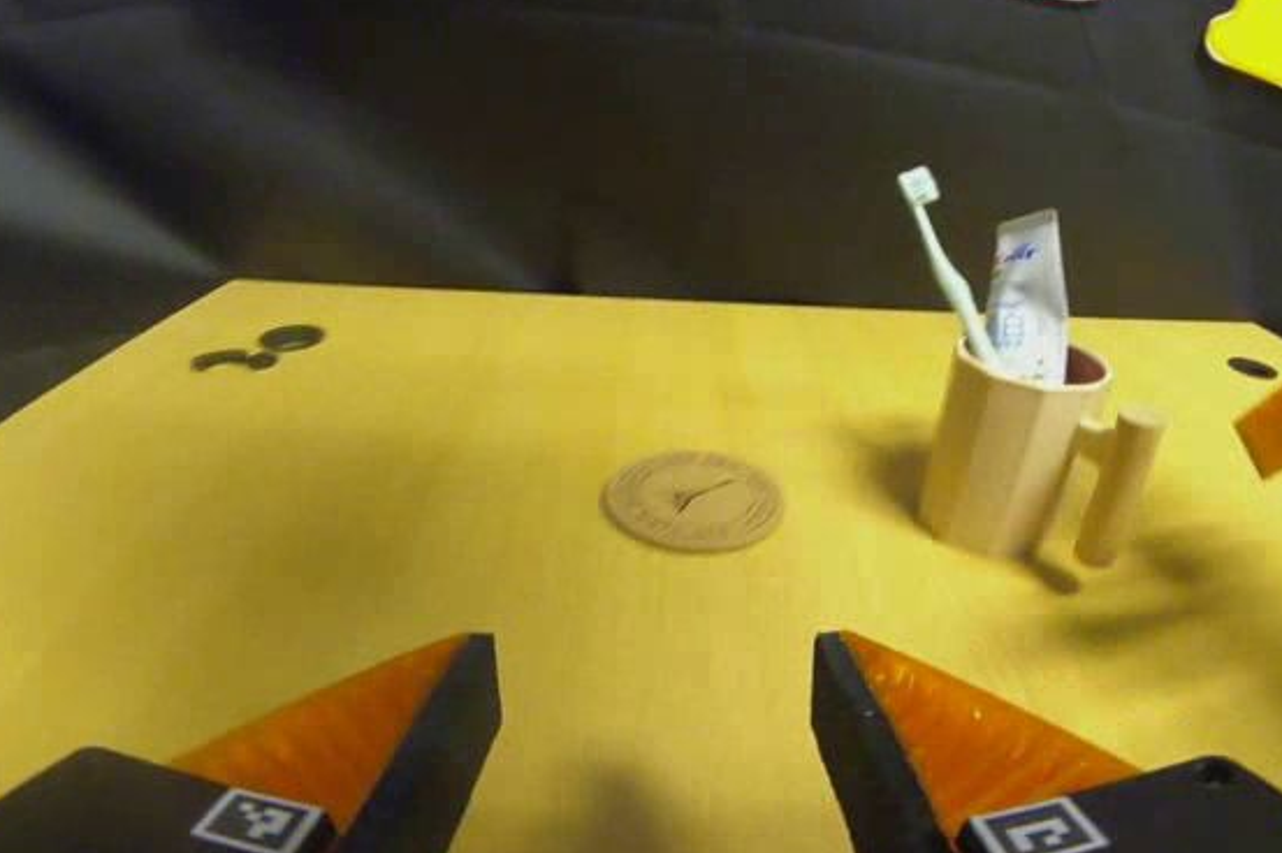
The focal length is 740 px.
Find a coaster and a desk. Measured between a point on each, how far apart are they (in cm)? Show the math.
Coaster: pixel (696, 504), depth ≈ 34.5 cm
Desk: pixel (302, 557), depth ≈ 27.8 cm
Gap across the image ≈ 17.3 cm
Depth gap = 34.5 - 27.8 = 6.7 cm
Distance = √(gap across the image² + depth gap²) = √(17.3² + 6.7²) = 18.6 cm
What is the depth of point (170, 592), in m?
0.236
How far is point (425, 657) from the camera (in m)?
0.129
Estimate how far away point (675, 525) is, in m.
0.327
